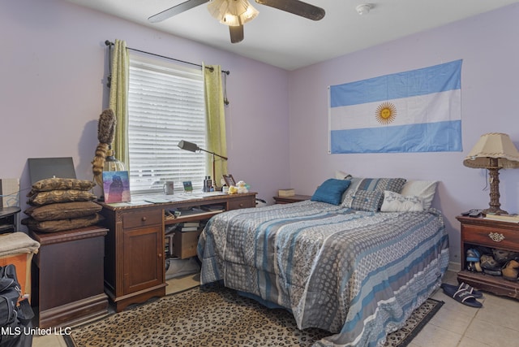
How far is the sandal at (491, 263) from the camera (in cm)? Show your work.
Opposite edges: (480, 264), (500, 264)
Actual size ≈ 17.4 cm
Size in pixels = 500 - 480 = 20 px
Focal length ≈ 300 px
Distance = focal length * actual size / size in pixels = 300 * 17.4 / 20 = 261.0 cm
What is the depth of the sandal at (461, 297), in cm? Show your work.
Opposite edges: (441, 285), (482, 305)
Actual size ≈ 37.9 cm
Size in pixels = sqrt((482 - 441)^2 + (305 - 285)^2) = 46 px
Distance = focal length * actual size / size in pixels = 300 * 37.9 / 46 = 247.2 cm
